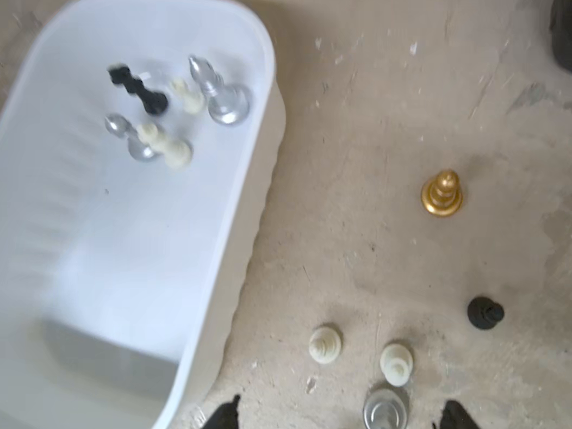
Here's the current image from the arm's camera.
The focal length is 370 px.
From this vantage point, how far off is the point at <76, 310>? Use m. Just the number. 0.279
Range to the point at <77, 156>? Use m. Just the number. 0.283
Range to the point at <567, 249>? Use m. Just the number. 0.198
Can you measure the point at <567, 249> to the point at <389, 391>? Use m. Just the number. 0.132
So how far away from us is the point at <90, 138> in this picture? Use m. Just the number. 0.290
Checking: how far is the point at <424, 200> from my camera right now? Use m. Just the number. 0.222
Find which of the point at <389, 391> and the point at <290, 100> lies farther from the camera. point at <290, 100>
